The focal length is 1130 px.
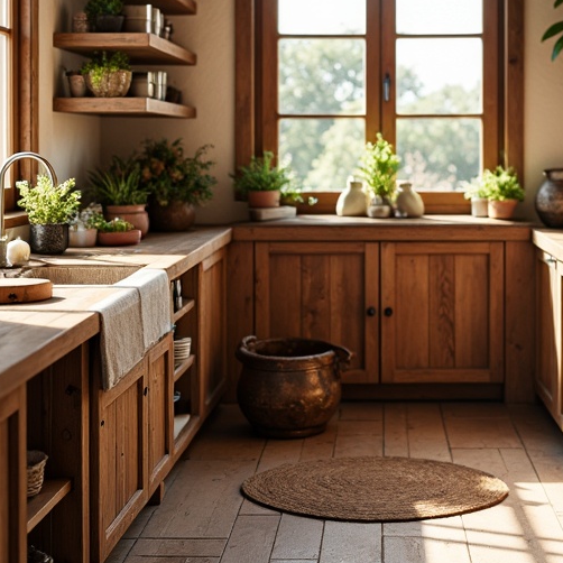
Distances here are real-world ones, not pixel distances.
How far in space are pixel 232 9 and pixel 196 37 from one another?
0.80 ft

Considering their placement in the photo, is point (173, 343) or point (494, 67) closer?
point (173, 343)

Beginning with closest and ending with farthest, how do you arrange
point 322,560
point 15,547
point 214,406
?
1. point 15,547
2. point 322,560
3. point 214,406

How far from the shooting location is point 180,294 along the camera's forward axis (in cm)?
471

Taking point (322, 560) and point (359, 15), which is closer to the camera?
point (322, 560)

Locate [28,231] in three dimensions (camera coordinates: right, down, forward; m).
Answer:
(-1.02, -0.21, 4.68)

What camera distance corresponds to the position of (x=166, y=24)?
578 cm

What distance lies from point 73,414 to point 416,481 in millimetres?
1728

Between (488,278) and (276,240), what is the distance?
3.52ft

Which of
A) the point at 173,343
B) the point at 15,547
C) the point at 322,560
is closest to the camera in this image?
the point at 15,547

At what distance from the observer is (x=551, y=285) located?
206 inches

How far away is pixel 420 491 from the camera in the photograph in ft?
14.1

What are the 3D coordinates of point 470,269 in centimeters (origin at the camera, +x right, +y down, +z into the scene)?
(94, -6, 559)

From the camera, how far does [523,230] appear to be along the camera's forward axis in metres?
5.53

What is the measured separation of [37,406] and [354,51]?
11.2ft

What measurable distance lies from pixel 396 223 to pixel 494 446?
125cm

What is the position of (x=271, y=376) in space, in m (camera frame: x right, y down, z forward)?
(-0.04, 0.41, 5.00)

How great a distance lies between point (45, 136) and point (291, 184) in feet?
4.87

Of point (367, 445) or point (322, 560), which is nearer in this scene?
point (322, 560)

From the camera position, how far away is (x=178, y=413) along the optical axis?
4.83 m

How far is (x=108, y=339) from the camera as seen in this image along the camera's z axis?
324cm

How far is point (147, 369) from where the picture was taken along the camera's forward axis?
3.92 m

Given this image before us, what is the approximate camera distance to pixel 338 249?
5.63m
